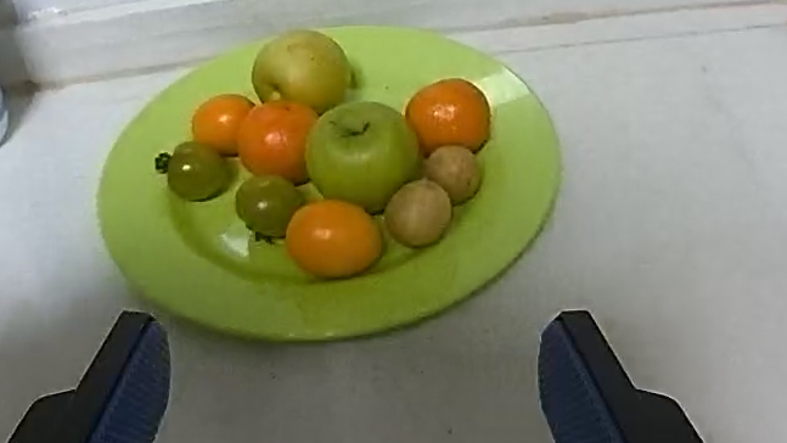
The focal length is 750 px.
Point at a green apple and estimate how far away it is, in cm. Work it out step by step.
Pixel: (363, 156)
Edges: (318, 193), (403, 116)
Apparent size = √((403 − 318)² + (193 − 116)²) = 115 px
Physical size ≈ 4.8 cm
Distance from the camera = focal length × physical size ÷ apparent size = 750 × 4.8 ÷ 115 = 31.3 cm
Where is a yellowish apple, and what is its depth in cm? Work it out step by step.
Pixel: (302, 71)
Edges: (256, 56), (354, 84)
Apparent size = √((354 − 256)² + (84 − 56)²) = 102 px
Physical size ≈ 5.1 cm
Distance from the camera = focal length × physical size ÷ apparent size = 750 × 5.1 ÷ 102 = 37.5 cm
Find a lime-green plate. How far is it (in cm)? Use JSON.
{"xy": [502, 223], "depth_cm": 30.8}
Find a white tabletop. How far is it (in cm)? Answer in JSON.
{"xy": [770, 259], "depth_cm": 29.0}
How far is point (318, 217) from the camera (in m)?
0.30
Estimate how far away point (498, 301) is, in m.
0.30
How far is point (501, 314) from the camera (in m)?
0.29
